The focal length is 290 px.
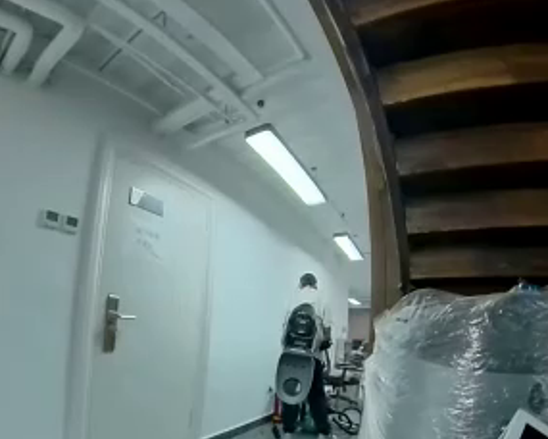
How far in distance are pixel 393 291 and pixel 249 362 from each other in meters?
1.801

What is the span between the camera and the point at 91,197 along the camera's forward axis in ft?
5.176

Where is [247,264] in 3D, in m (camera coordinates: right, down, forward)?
(-0.271, 0.467, 3.099)

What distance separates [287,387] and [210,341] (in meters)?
0.856

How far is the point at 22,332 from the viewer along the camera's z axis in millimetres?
986

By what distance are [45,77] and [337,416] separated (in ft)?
14.157

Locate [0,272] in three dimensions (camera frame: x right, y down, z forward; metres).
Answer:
(-1.282, 0.168, 0.980)

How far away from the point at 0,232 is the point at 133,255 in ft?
2.852

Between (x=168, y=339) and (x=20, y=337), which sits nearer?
(x=20, y=337)

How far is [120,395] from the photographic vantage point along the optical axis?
1403 mm

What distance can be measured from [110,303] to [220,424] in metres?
1.670

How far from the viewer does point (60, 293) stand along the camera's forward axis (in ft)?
4.079

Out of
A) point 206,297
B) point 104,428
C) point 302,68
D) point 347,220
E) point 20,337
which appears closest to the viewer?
point 20,337

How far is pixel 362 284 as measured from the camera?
5712 millimetres

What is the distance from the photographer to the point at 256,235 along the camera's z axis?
340.0cm

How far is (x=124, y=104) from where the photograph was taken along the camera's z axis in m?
2.006

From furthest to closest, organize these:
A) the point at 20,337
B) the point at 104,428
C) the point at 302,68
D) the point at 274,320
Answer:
the point at 274,320 → the point at 302,68 → the point at 104,428 → the point at 20,337

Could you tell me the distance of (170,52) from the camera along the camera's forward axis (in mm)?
1850

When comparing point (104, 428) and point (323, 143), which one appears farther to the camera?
point (323, 143)

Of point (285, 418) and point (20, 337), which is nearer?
point (20, 337)

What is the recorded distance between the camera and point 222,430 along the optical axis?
223.7 centimetres

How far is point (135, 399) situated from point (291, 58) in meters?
2.516

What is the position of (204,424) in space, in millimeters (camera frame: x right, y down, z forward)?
(-494, 1741, 2044)
